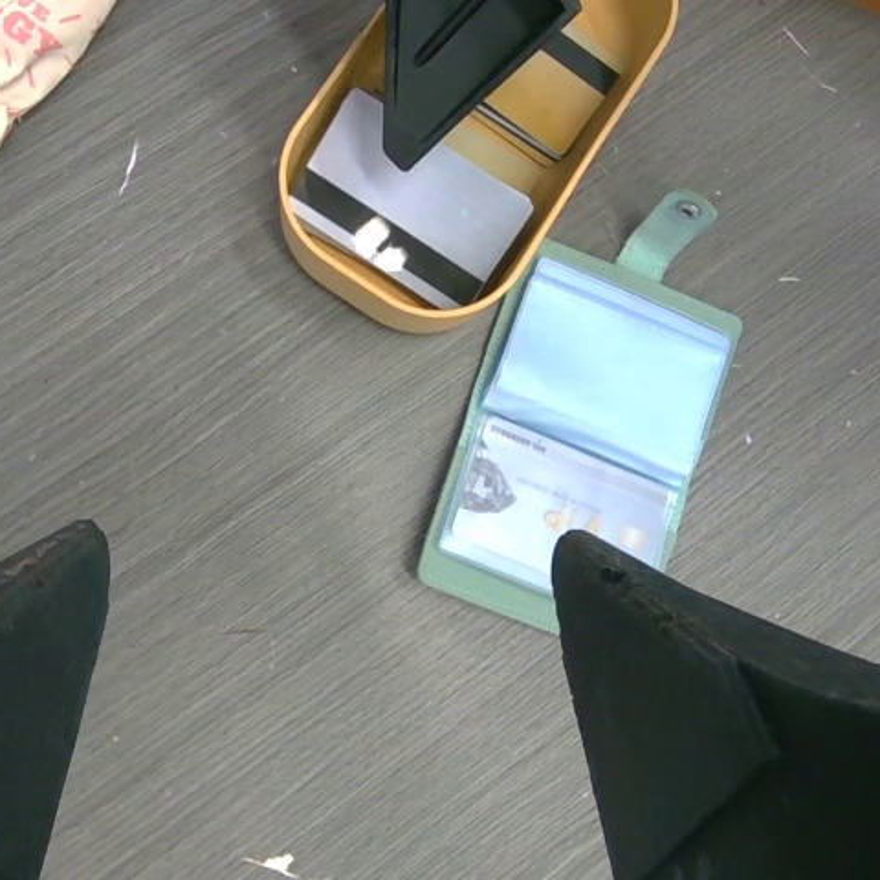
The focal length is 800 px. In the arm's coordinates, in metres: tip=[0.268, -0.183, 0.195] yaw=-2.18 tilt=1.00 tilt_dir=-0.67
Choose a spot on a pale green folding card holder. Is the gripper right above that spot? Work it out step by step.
Pale green folding card holder: pixel (682, 215)
Spot straight below the gripper: (293, 543)
Gap right in the image ≈ 0.154 m
Gap up in the image ≈ 0.132 m
Image right, in the arm's axes = (cos(yaw), sin(yaw)) = (cos(-2.18), sin(-2.18)) = (-0.572, -0.820)
Image up, in the arm's axes = (-sin(yaw), cos(yaw)) = (0.820, -0.572)
Move = gap right * image right + gap up * image up = 0.154 * (-0.572, -0.820) + 0.132 * (0.820, -0.572) = (0.020, -0.202) m
New position = tip + move = (0.268, -0.183) + (0.020, -0.202) = (0.288, -0.385) m
Length of the move = sqrt(0.020^2 + (-0.202)^2) = 0.203 m
Lined up (within 0.02 m)? 0.203 >= 0.02, so no
